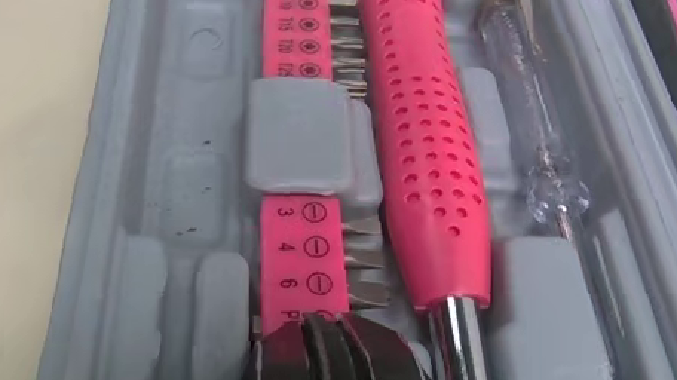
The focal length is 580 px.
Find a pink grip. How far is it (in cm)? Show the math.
Location: (414, 138)
Endpoints: (376, 135), (469, 124)
Apparent span = √((469 - 376)² + (135 - 124)²) = 94 px
Real span ≈ 2.1 cm
Depth = focal length · real span / apparent span = 580 · 2.1 / 94 = 13.0 cm
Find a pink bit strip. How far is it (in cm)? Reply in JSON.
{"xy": [299, 232], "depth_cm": 11.3}
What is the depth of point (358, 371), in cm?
7.6
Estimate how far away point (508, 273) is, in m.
0.115
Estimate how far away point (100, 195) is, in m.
0.114
